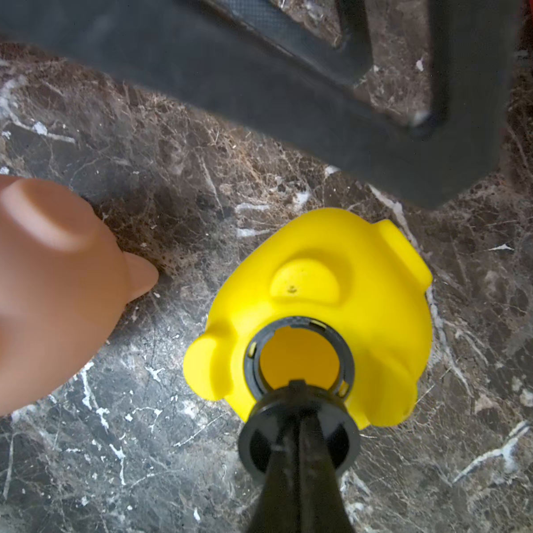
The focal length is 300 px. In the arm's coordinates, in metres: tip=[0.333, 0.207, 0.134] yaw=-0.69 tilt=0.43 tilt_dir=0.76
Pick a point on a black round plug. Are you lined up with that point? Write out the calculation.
Black round plug: at (257, 443)
Spot straight below the gripper: (296, 386)
Offset right in the picture ≈ -0.014 m
Offset up in the picture ≈ -0.001 m
Picture right, in the arm's axes = (cos(yaw), sin(yaw)) = (cos(-0.69), sin(-0.69)) = (0.771, -0.637)
Picture up, in the arm's axes = (-sin(yaw), cos(yaw)) = (0.637, 0.771)
Move = offset right · picture right + offset up · picture up = -0.014 · (0.771, -0.637) + (-0.001) · (0.637, 0.771) = (-0.011, 0.008) m
New position = tip + move = (0.333, 0.207) + (-0.011, 0.008) = (0.322, 0.215) m
Length of the move = √((-0.011)² + 0.008²) = 0.014 m
Lined up (within 0.02 m)? 0.014 < 0.02, so yes
